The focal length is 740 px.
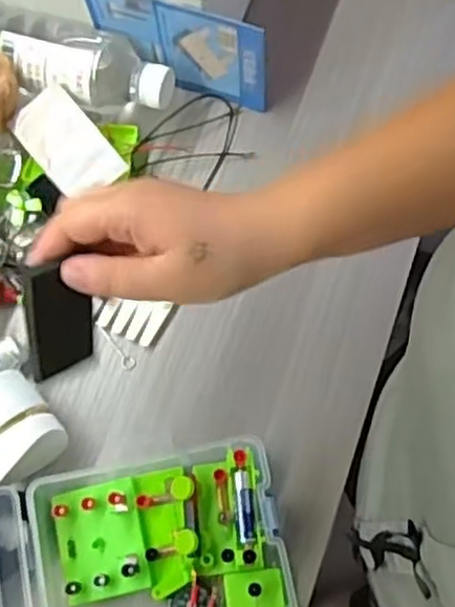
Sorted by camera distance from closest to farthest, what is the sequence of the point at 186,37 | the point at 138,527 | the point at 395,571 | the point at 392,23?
the point at 395,571 < the point at 138,527 < the point at 186,37 < the point at 392,23

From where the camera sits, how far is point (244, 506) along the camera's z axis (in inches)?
19.50

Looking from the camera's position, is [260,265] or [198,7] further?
[198,7]

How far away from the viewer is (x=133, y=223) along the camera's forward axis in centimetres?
38.1

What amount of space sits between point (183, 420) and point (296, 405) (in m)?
0.08

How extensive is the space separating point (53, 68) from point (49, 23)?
0.04 metres

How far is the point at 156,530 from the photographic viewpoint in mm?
506

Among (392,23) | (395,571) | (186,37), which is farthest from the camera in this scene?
(392,23)

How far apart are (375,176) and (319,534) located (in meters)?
0.26

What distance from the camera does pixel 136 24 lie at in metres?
0.56

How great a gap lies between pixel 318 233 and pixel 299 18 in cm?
43.1

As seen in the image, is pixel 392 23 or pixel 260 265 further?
pixel 392 23

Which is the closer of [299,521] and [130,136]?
[299,521]

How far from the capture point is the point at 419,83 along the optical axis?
0.62 m

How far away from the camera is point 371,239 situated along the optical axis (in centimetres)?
39.8

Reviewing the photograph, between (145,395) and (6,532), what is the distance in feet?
0.44

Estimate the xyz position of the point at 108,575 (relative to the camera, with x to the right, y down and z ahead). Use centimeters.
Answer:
(-7.9, 18.0, 49.2)

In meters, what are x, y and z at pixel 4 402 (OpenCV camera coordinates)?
(-0.147, 0.065, 0.495)

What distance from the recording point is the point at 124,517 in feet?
1.65

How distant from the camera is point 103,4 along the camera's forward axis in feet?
1.81

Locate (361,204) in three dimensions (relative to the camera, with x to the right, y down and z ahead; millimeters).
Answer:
(69, -50, 381)

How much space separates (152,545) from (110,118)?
32.6 cm

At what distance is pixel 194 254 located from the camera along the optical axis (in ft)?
1.23
